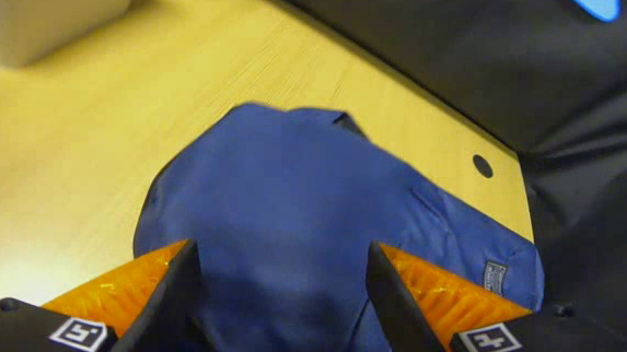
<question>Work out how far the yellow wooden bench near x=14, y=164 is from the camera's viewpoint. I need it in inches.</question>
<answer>8.2</answer>
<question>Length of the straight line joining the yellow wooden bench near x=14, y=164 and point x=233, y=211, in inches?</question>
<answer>7.5</answer>
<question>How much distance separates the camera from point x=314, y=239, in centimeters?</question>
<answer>24.7</answer>
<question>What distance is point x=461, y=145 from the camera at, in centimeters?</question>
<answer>55.1</answer>
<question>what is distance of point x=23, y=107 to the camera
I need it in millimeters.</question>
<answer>232</answer>
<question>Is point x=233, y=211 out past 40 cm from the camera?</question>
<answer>no</answer>
